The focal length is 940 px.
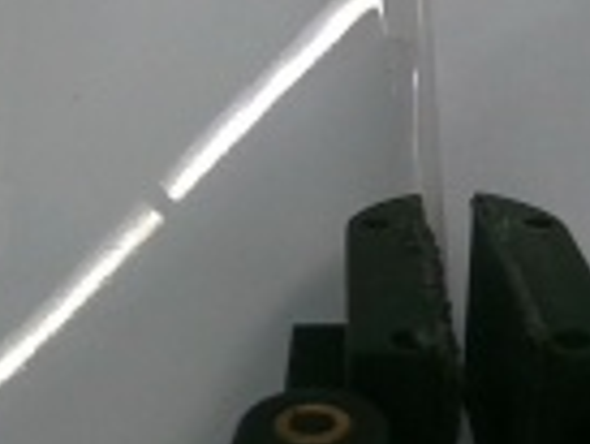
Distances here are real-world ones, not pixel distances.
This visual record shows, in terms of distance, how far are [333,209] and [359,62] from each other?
0.023 meters

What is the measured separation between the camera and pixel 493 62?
13.3 centimetres

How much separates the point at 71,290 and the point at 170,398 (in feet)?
0.069

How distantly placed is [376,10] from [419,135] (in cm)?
2.2

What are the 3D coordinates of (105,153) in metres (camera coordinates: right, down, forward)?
(-0.027, -0.010, 0.137)

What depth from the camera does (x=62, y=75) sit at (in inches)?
5.62

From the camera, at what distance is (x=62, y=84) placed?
0.142 metres

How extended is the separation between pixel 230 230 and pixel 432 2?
4.6 cm

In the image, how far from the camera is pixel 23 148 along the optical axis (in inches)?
5.48

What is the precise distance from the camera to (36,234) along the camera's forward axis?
13.4cm

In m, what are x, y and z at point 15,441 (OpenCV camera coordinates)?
(-0.036, 0.028, 0.123)

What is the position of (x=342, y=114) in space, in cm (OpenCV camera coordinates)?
(0.7, -1.5, 13.3)

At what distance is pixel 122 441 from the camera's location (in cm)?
12.1

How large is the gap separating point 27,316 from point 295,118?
0.046 meters

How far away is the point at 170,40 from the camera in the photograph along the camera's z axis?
14.2 cm

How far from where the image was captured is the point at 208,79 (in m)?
0.139

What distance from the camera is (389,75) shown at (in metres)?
0.134
